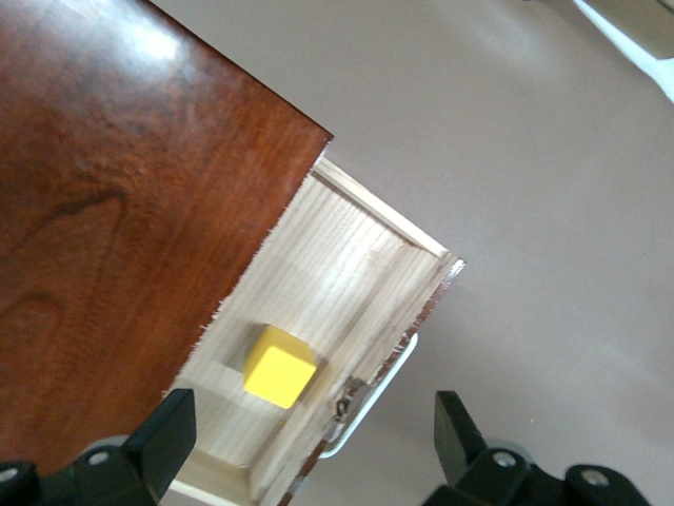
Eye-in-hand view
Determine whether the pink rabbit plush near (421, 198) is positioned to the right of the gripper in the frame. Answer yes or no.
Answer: I can't tell, because I don't see any pink rabbit plush.
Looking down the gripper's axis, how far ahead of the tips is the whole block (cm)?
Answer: 19.7 centimetres
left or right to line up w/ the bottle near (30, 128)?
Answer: I can't tell, because I don't see any bottle.
